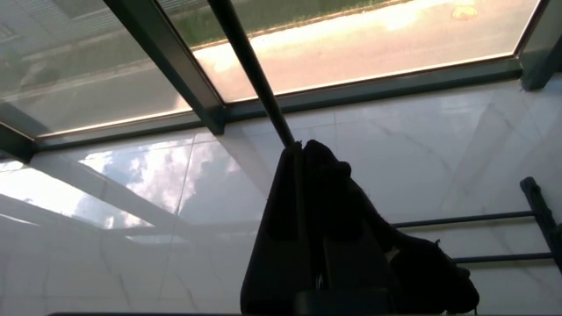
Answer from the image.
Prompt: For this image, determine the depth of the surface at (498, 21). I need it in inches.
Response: about 45.3 inches

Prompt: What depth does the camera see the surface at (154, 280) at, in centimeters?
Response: about 128.2 centimeters

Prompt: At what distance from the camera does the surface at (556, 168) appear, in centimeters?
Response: about 106.9 centimeters

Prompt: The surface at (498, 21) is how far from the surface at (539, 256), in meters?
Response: about 0.909 meters

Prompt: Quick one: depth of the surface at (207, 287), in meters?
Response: about 1.207 meters

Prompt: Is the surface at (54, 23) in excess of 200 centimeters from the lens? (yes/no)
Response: no

